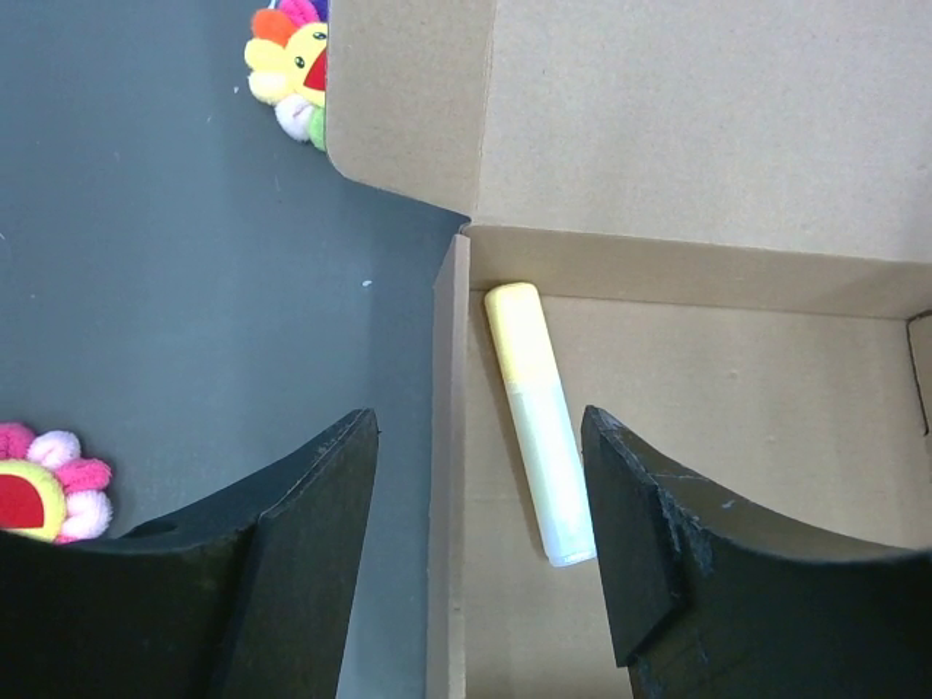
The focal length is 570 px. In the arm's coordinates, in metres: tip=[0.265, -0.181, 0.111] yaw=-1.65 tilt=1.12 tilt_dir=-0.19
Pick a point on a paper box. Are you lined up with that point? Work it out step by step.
Paper box: at (704, 178)
Where the gripper would land if lowered straight down: (455, 434)
Error right in the image ≈ 0.085 m
Error up in the image ≈ 0.091 m
Image right, in the arm's axes = (cos(yaw), sin(yaw)) = (cos(-1.65), sin(-1.65)) = (-0.079, -0.997)
Image up, in the arm's axes = (-sin(yaw), cos(yaw)) = (0.997, -0.079)
Move = error right · image right + error up · image up = 0.085 · (-0.079, -0.997) + 0.091 · (0.997, -0.079) = (0.084, -0.092) m
New position = tip + move = (0.265, -0.181) + (0.084, -0.092) = (0.349, -0.273) m
Length of the move = √(0.084² + (-0.092)²) = 0.125 m
Lined up (within 0.02 m)? 0.125 ≥ 0.02, so no
